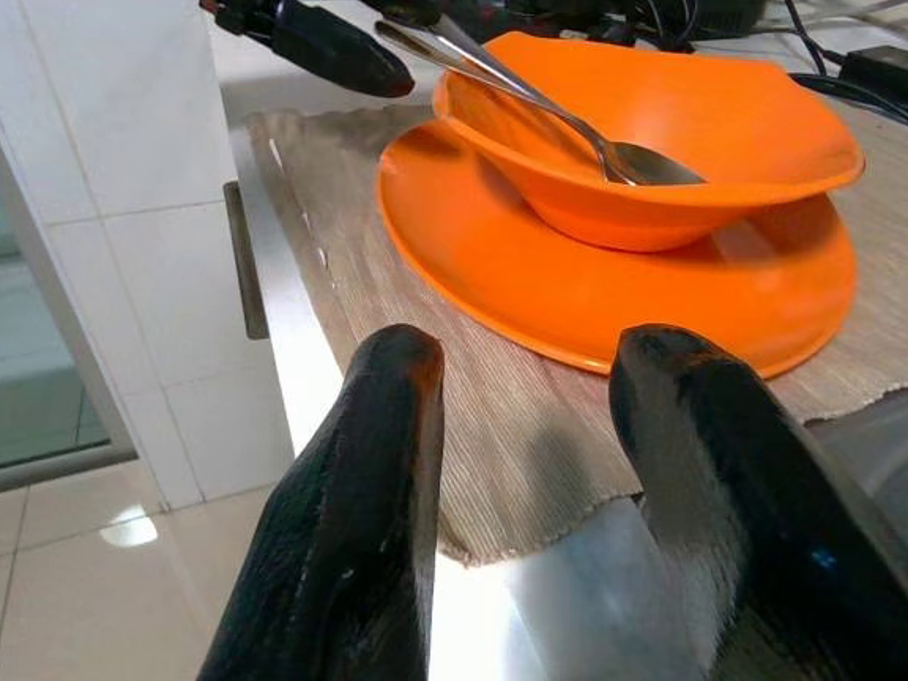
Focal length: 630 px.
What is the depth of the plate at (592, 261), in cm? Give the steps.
True span ≈ 19.0 cm
Edges: (385, 222), (848, 310)
Span in the image = √((848 - 385)² + (310 - 222)²) = 471 px
Depth = focal length × true span / span in the image = 630 × 19.0 / 471 = 25.4 cm
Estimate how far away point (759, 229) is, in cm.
29.2
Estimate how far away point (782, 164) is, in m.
0.28
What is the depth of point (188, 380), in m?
0.91
